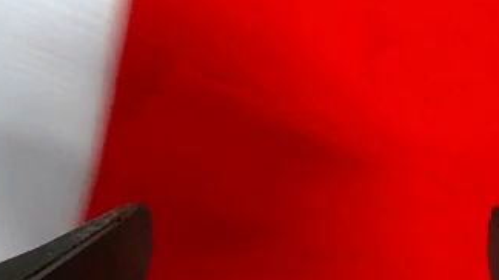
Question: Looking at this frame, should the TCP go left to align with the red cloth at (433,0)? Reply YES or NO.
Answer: NO

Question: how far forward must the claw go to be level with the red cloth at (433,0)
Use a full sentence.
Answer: The approach depth from the fingertips to the red cloth at (433,0) is about 0.105 meters.

